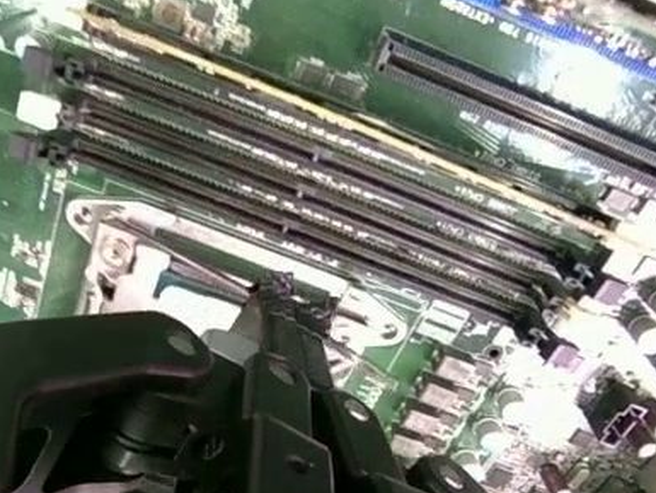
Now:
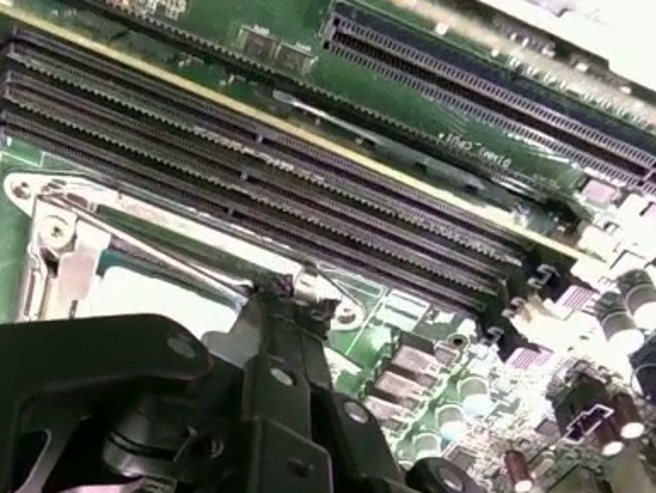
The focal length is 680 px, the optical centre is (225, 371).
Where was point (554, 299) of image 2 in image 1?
[591, 295]
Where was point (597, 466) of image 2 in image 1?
[629, 476]
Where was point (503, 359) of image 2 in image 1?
[545, 358]
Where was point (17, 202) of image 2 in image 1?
[78, 228]
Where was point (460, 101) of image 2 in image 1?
[498, 116]
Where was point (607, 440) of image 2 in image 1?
[641, 443]
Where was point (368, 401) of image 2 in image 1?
[410, 415]
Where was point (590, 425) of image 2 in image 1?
[625, 428]
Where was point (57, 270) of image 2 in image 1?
[112, 294]
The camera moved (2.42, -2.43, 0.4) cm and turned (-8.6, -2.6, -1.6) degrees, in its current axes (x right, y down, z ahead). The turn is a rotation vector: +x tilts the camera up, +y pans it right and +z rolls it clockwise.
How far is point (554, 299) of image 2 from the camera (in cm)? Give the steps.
Match in image 1: (591, 295)
Lens distortion: small
Without the rotation = (591, 295) rotated by (8.6, 2.6, 1.6) degrees = (647, 197)
Parallax in y = 197 − 299 = -102 px
Pixels from centre = 197 − 371 = -174 px
Depth = (focal length × move down − pixels from centre × move ahead) / parallax = (680 × (-2.43) − (-174) × 0.4) / (-102) = (-1652.4 − (-69.6)) / (-102) = -1582.8 / (-102) = 15.5 cm
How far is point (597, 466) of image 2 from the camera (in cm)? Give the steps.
Match in image 1: (629, 476)
Lens distortion: small
Without the rotation = (629, 476) rotated by (8.6, 2.6, 1.6) degrees = (664, 386)
Parallax in y = 386 − 466 = -80 px
Pixels from centre = 386 − 371 = 15 px
Depth = (focal length × move down − pixels from centre × move ahead) / parallax = (680 × (-2.43) − 15 × 0.4) / (-80) = (-1652.4 − 6) / (-80) = -1658.4 / (-80) = 20.7 cm
